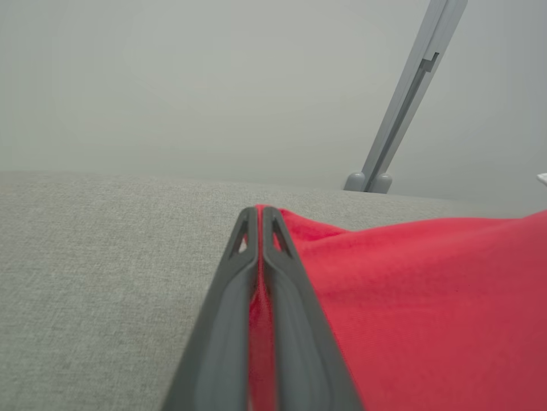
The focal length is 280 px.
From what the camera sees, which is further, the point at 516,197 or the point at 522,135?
the point at 516,197

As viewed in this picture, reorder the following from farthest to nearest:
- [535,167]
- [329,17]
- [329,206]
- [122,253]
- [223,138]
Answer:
[535,167] → [223,138] → [329,17] → [329,206] → [122,253]

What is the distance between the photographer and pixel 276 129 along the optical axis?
55.5cm

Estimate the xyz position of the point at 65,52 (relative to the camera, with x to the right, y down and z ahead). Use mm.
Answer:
(-351, -258, 444)

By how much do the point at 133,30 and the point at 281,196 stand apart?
0.38m

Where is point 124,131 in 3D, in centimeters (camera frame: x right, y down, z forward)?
(-29.3, -14.7, 53.7)

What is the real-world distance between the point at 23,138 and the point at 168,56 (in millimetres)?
359

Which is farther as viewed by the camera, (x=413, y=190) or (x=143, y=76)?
(x=413, y=190)

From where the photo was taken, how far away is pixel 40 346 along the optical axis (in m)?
0.15

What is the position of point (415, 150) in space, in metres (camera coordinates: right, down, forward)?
(0.316, -0.123, 0.620)

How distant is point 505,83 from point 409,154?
218 millimetres

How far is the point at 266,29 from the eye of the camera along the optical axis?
0.45 metres

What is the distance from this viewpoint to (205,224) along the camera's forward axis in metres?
0.25

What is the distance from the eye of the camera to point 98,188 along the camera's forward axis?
273 mm

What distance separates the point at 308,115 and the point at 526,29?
0.42m

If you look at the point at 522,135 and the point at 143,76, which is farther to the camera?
the point at 522,135

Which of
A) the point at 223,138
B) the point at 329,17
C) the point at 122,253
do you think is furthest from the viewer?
the point at 223,138

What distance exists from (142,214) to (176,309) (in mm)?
107

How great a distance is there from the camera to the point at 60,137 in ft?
1.76

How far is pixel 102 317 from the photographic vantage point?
0.17 meters

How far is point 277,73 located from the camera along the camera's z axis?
49.1 cm

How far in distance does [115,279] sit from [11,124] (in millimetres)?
563

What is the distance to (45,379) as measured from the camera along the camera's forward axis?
13.7 cm
